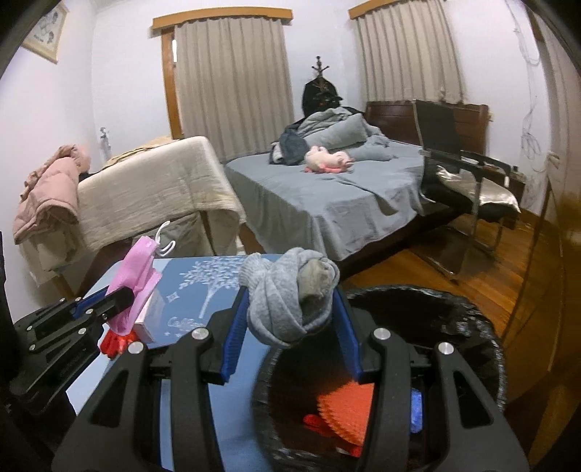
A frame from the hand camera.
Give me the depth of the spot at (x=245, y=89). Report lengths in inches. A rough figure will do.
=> Estimated at 90 inches.
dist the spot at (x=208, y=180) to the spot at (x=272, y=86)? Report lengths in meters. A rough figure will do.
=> That's roughly 2.44 meters.
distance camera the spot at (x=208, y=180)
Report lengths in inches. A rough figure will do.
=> Looks like 29 inches.
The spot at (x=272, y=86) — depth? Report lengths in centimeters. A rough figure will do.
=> 240 centimeters, roughly.
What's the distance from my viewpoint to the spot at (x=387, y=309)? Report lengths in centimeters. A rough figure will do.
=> 35 centimeters, roughly.
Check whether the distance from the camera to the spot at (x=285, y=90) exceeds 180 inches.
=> No.
